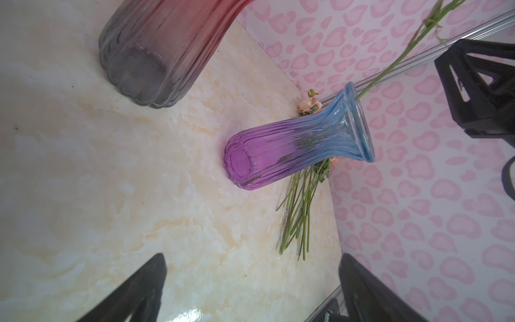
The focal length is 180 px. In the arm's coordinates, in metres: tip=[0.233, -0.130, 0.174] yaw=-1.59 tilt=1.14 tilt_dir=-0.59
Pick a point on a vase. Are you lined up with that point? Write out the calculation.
Vase: pixel (272, 150)
Spot straight below the gripper: (128, 255)
Gap right in the picture ≈ 0.129 m
Gap up in the picture ≈ 0.133 m
Picture right, in the arm's axes = (cos(yaw), sin(yaw)) = (cos(-1.59), sin(-1.59)) = (-0.019, -1.000)
Picture up, in the arm's axes = (-sin(yaw), cos(yaw)) = (1.000, -0.019)
Move = gap right * picture right + gap up * picture up = 0.129 * (-0.019, -1.000) + 0.133 * (1.000, -0.019) = (0.131, -0.132) m
Target = tip + move = (0.233, -0.130) + (0.131, -0.132) = (0.364, -0.262) m
Distance to move = sqrt(0.131^2 + (-0.132)^2) = 0.186 m
Lined up (within 0.02 m)? 0.186 >= 0.02, so no
